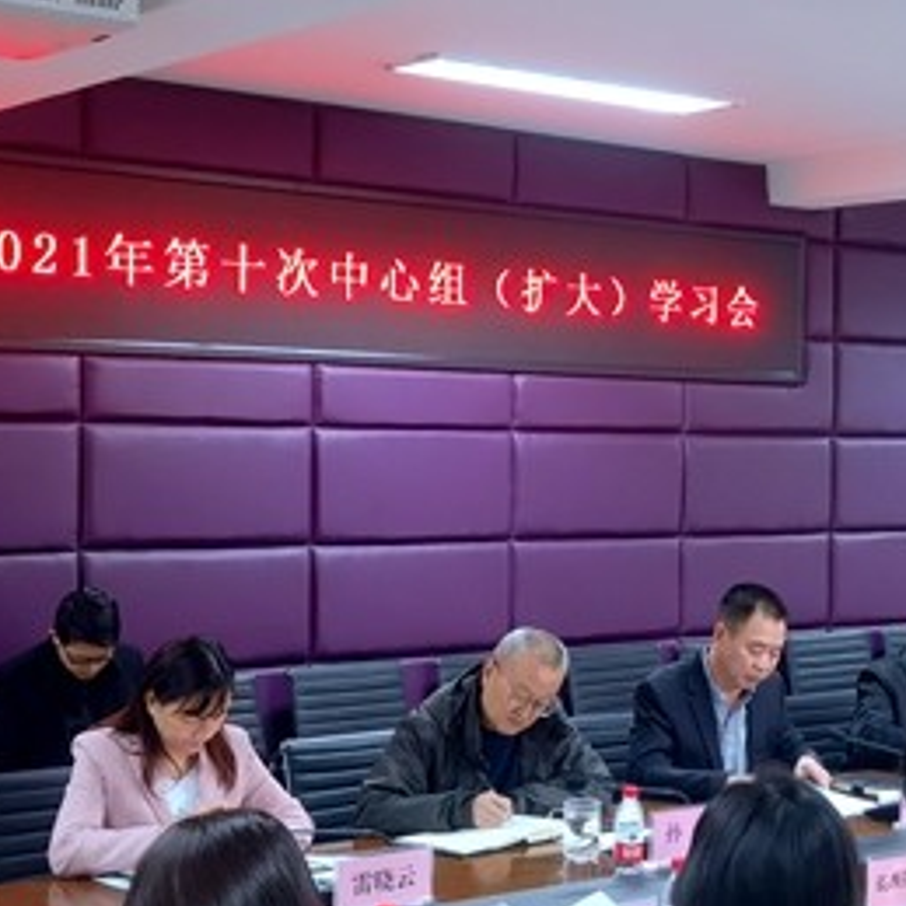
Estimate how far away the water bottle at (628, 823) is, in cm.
453.9
